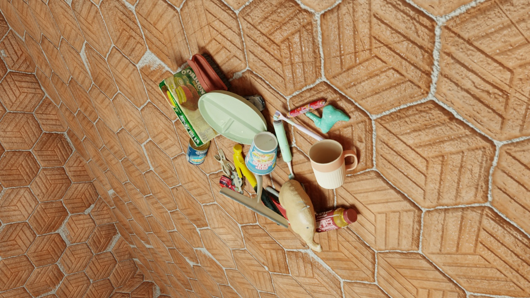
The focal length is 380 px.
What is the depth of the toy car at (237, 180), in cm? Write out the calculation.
Edges: (234, 170), (243, 193)
True size ≈ 8.9 cm
Size in pixels = √((243 − 234)² + (193 − 170)²) = 25 px
Distance from the camera = focal length × true size / size in pixels = 380 × 8.9 / 25 = 135.3 cm
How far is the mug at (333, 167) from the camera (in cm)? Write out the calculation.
Edges: (332, 139), (332, 189)
True size ≈ 12.6 cm
Size in pixels = 189 − 139 = 50 px
Distance from the camera = focal length × true size / size in pixels = 380 × 12.6 / 50 = 95.8 cm
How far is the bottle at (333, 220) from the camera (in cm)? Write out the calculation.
Edges: (316, 223), (357, 213)
True size ≈ 12.2 cm
Size in pixels = √((357 − 316)² + (223 − 213)²) = 42 px
Distance from the camera = focal length × true size / size in pixels = 380 × 12.2 / 42 = 110.4 cm
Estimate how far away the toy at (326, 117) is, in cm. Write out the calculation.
Edges: (305, 113), (349, 119)
True size ≈ 11.0 cm
Size in pixels = √((349 − 305)² + (119 − 113)²) = 44 px
Distance from the camera = focal length × true size / size in pixels = 380 × 11.0 / 44 = 95.0 cm
